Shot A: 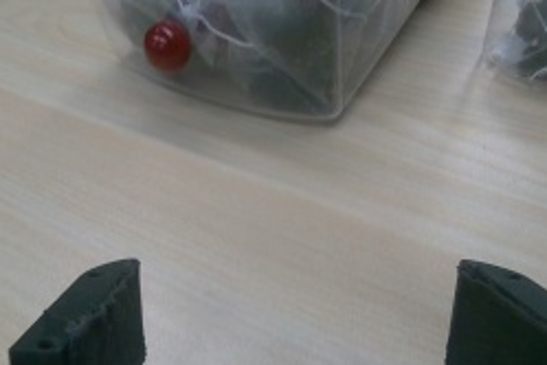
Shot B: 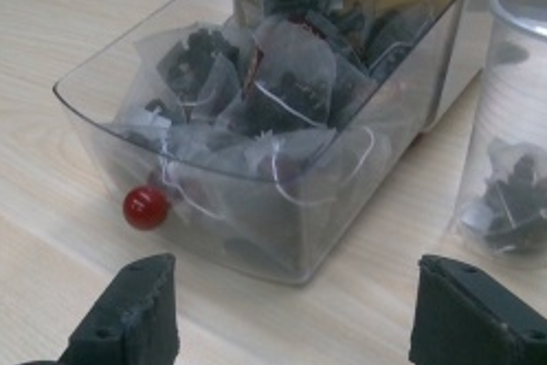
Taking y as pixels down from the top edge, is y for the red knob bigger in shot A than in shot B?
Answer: no
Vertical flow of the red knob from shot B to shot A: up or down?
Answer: up
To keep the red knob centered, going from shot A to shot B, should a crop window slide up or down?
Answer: down
